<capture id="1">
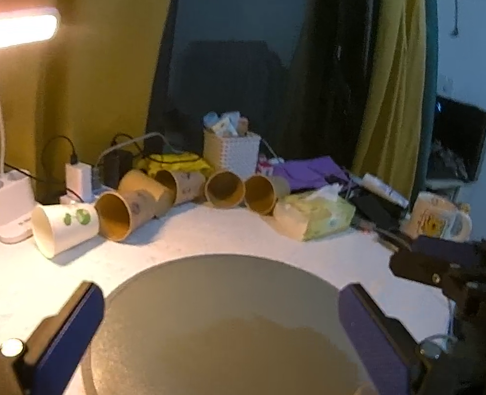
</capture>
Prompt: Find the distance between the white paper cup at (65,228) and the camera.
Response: approx. 33.2 cm

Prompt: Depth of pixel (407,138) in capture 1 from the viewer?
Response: approx. 110.5 cm

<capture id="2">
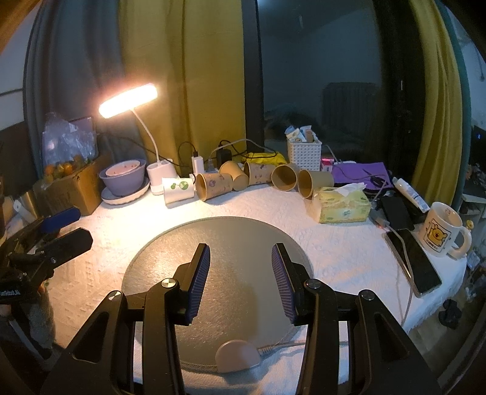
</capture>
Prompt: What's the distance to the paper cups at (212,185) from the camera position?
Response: approx. 46.0 cm

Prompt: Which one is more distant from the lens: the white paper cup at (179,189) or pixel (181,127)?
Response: pixel (181,127)

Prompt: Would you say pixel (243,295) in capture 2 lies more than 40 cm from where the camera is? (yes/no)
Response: no

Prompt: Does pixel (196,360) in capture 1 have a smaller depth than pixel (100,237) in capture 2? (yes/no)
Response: yes

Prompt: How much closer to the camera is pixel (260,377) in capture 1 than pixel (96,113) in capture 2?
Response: 22.8 cm

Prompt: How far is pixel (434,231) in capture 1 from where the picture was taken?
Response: approx. 50.4 cm

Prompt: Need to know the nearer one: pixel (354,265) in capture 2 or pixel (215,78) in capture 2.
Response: pixel (354,265) in capture 2

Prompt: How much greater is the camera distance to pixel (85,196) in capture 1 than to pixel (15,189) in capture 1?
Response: approx. 8.2 cm

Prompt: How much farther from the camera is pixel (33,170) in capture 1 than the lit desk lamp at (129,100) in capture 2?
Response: 6.9 cm

